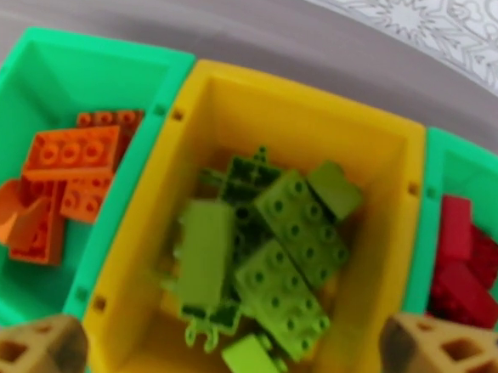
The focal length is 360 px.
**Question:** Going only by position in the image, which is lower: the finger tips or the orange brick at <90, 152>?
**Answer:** In the image, the finger tips appear lower than the orange brick at <90, 152>.

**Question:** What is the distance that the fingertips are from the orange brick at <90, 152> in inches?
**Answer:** From the end effector fingertips to the orange brick at <90, 152> it is 6.0 in.

